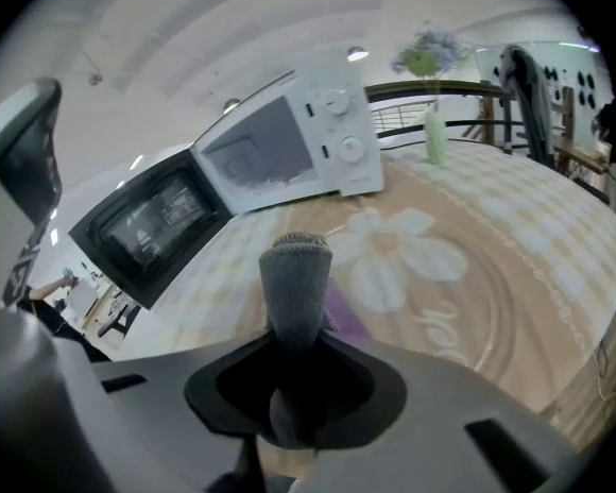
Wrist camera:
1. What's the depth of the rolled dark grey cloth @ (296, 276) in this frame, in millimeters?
83 millimeters.
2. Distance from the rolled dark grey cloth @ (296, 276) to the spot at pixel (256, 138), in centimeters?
That's roughly 60.7 centimeters.
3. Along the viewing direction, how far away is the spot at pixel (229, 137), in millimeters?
The depth is 313 millimeters.
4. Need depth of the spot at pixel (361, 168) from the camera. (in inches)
I'd say 9.8 inches.
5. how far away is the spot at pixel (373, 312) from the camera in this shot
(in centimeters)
13.1 centimeters.
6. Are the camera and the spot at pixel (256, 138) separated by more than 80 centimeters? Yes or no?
no
